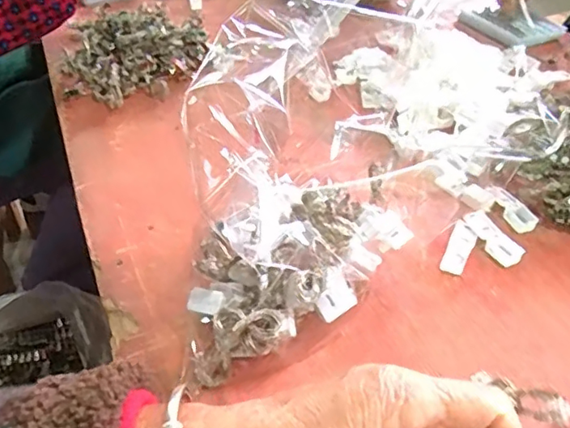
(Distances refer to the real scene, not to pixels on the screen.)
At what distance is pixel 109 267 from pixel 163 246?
4.7 centimetres

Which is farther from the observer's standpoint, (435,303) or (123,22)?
(123,22)

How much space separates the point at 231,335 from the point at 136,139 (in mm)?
310

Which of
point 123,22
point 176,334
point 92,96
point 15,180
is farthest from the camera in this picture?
point 15,180

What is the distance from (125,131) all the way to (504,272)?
0.408m

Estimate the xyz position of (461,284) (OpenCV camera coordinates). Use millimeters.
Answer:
(141, 56, 448)

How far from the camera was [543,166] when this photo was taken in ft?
1.740

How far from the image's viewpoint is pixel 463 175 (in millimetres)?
550

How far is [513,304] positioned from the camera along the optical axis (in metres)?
0.433

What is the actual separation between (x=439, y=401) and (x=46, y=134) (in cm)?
72.9

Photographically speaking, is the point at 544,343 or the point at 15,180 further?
the point at 15,180

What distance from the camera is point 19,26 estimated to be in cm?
62.6

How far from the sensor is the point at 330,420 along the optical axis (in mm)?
212

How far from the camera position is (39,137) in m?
0.788

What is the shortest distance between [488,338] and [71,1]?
59.6 cm

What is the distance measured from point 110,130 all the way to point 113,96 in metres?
0.058

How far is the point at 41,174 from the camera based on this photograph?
2.708ft

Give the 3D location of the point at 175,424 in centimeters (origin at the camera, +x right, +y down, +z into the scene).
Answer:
(-4.3, 8.2, 21.7)

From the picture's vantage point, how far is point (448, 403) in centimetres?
21.8

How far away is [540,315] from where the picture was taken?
1.392ft

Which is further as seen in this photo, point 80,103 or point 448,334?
point 80,103

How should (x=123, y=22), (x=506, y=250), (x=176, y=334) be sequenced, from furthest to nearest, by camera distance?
(x=123, y=22), (x=506, y=250), (x=176, y=334)

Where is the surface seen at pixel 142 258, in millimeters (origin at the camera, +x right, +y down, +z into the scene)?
(-119, 37, 453)
